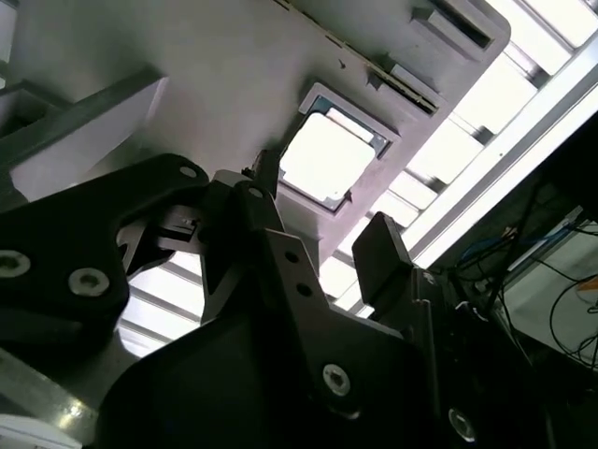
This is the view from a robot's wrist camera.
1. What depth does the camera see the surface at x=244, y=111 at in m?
0.208 m
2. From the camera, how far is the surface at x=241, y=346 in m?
0.071 m
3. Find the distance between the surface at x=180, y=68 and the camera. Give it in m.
0.196 m
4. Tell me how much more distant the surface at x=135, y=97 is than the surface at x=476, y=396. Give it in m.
0.091 m
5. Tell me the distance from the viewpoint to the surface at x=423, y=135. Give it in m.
0.213 m
